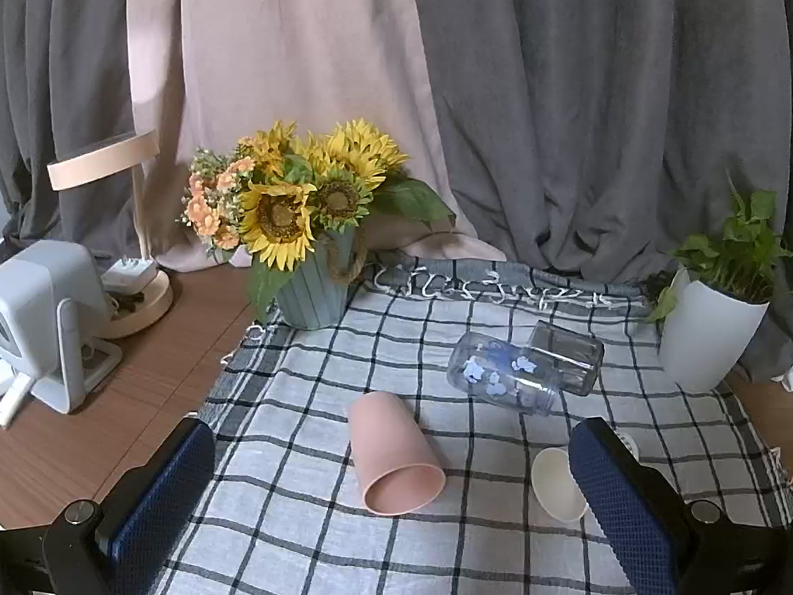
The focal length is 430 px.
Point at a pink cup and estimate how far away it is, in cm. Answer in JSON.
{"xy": [393, 463], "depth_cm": 32.7}
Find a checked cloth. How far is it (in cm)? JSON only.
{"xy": [397, 581], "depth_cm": 29.9}
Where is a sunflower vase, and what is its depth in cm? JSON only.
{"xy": [319, 286], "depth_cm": 55.0}
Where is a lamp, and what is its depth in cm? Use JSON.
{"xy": [106, 161], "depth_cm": 44.5}
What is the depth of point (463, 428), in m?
0.45
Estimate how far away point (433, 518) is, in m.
0.35
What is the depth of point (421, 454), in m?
0.34
